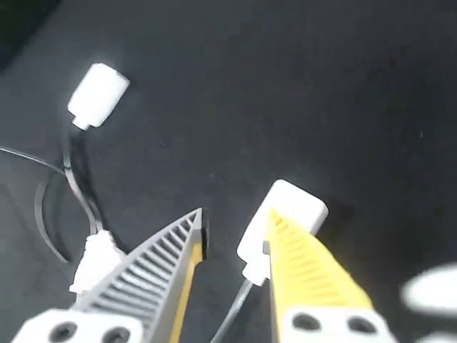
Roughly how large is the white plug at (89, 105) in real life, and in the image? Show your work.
Actual size ≈ 5.6 cm
Edges: (76, 126), (114, 69)
Apparent size = sqrt((114 - 76)^2 + (126 - 69)^2) = 69 px
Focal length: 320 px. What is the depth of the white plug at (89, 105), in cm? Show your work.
Distance = focal length * actual size / apparent size = 320 * 5.6 / 69 = 26.0 cm
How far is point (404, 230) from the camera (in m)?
0.17
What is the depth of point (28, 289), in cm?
24.1
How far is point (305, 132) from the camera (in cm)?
19.8
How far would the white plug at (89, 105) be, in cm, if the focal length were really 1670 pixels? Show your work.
Distance = focal length * actual size / apparent size = 1670 * 5.6 / 69 = 135.5 cm
